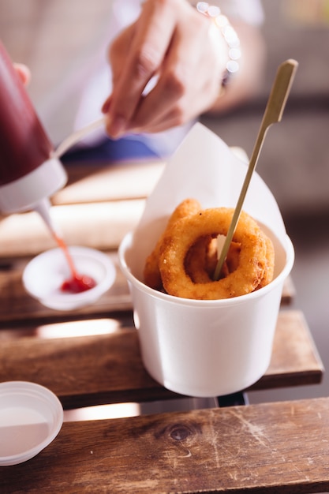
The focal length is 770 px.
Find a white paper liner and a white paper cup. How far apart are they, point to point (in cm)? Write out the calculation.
White paper liner: pixel (206, 186), depth ≈ 53.8 cm
White paper cup: pixel (206, 331), depth ≈ 45.7 cm
Offset in the image plane ≈ 9.2 cm
Depth offset = 53.8 - 45.7 = 8.1 cm
Distance = √(offset in the image plane² + depth offset²) = √(9.2² + 8.1²) = 12.3 cm
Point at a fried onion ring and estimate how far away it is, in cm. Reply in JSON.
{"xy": [206, 230], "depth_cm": 48.2}
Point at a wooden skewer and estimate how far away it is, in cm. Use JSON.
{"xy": [266, 122], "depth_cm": 43.5}
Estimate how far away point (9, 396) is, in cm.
48.7
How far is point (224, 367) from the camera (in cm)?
47.8
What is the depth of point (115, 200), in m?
0.717
